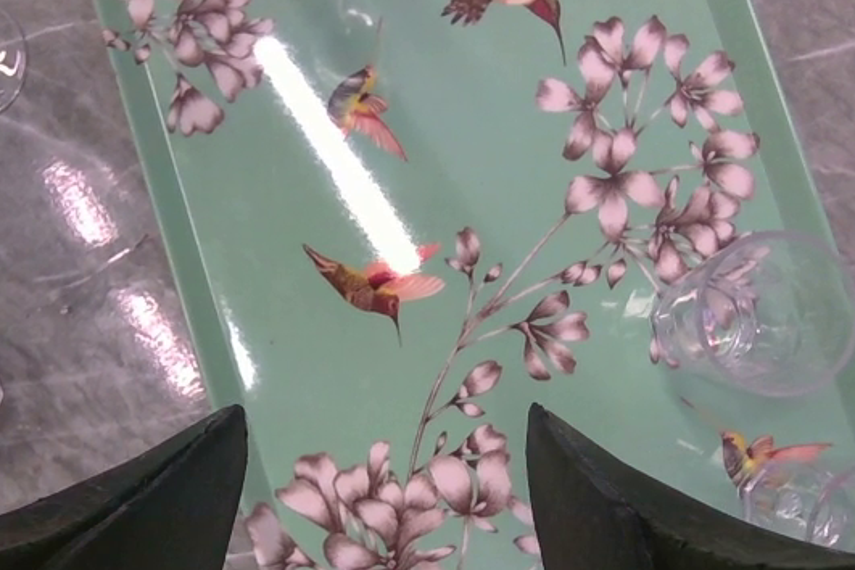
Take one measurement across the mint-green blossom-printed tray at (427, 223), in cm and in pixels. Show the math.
True span: about 30.7 cm
Edge pixels: (202, 359), (808, 182)
Span in pixels = sqrt((808 - 202)^2 + (359 - 182)^2) = 631 px
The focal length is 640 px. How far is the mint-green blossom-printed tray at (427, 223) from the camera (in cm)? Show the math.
Distance from the camera = focal length * true span / span in pixels = 640 * 30.7 / 631 = 31.1 cm
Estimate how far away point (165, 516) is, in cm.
10.0
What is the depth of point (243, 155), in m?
0.324
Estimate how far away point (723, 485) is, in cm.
31.0
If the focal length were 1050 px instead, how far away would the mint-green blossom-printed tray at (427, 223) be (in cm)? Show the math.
Distance from the camera = focal length * true span / span in pixels = 1050 * 30.7 / 631 = 51.1 cm
